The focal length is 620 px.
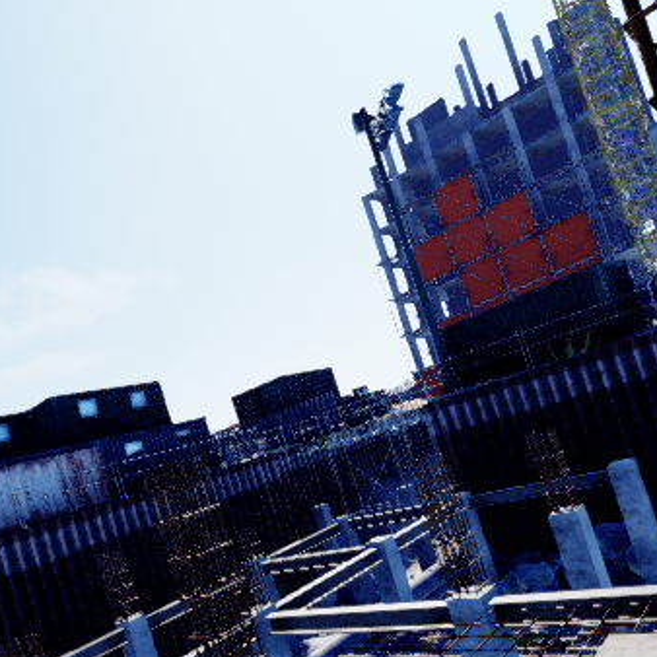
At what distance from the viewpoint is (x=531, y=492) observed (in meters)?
19.2

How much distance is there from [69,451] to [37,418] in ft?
16.0

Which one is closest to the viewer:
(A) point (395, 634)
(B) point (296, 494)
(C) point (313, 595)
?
(C) point (313, 595)

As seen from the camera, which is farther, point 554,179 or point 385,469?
point 554,179

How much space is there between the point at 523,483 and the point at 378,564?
25.0 feet

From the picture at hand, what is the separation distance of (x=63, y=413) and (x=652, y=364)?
22.2 m

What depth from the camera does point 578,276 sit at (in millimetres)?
21633

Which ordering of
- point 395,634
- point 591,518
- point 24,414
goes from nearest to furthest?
point 395,634
point 591,518
point 24,414

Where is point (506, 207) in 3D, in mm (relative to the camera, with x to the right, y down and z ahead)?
(15563, -10163, 60834)

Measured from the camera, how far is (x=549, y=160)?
64.8 metres

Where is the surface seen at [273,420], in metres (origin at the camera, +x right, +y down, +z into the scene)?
(-4.04, 6.78, 43.49)

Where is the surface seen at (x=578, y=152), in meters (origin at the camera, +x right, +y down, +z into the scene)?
(20.89, -14.20, 59.38)

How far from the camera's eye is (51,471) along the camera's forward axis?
2197 centimetres

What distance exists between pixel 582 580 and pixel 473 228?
51.9 m

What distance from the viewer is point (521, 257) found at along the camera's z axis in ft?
197

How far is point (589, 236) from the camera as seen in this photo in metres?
56.9

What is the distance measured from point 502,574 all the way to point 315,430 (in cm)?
2128

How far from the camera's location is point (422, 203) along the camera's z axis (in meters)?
67.2

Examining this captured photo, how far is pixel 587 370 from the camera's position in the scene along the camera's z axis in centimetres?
2045

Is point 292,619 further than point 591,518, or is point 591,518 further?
point 591,518

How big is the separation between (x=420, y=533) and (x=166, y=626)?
32.9 feet

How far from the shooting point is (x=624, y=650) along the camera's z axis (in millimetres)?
6585

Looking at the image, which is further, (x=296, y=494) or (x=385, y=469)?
(x=385, y=469)
